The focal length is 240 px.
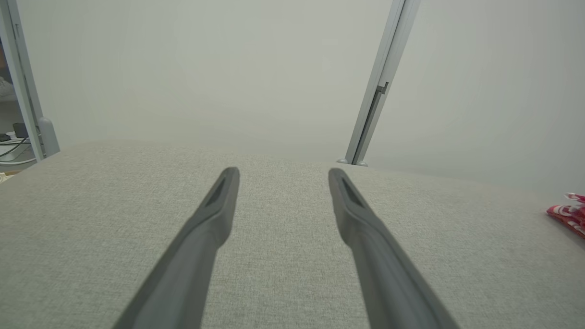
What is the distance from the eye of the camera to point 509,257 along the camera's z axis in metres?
0.290

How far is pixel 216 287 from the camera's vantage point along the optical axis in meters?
0.203

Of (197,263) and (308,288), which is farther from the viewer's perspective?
(308,288)

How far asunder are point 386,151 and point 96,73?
2.992 ft

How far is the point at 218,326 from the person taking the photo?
7.06 inches

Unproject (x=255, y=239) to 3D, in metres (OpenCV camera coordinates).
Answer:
(-0.040, 0.081, 0.254)

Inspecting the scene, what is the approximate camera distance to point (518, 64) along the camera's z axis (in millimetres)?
645

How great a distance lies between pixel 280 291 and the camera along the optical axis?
0.210 metres

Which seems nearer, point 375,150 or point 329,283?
point 329,283

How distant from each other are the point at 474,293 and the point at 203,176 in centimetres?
35.8

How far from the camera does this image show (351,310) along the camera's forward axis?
205mm

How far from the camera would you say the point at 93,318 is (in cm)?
16.8

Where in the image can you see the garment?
[578,216]

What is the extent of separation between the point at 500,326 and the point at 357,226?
25.5 cm

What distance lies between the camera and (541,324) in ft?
0.710

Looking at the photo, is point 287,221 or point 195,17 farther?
point 195,17

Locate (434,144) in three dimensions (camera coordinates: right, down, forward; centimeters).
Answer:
(46.6, -6.6, 76.8)

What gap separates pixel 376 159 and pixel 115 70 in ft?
2.758
